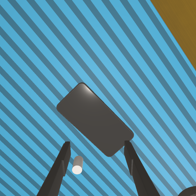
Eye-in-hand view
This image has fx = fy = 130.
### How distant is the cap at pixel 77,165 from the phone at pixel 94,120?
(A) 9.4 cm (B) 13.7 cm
A

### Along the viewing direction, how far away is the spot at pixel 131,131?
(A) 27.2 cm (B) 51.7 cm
A

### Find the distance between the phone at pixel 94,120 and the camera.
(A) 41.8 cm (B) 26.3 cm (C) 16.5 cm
B

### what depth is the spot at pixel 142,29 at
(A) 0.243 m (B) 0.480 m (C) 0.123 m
A

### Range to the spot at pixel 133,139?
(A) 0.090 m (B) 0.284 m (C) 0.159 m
B

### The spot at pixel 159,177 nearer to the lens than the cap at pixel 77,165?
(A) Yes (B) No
B

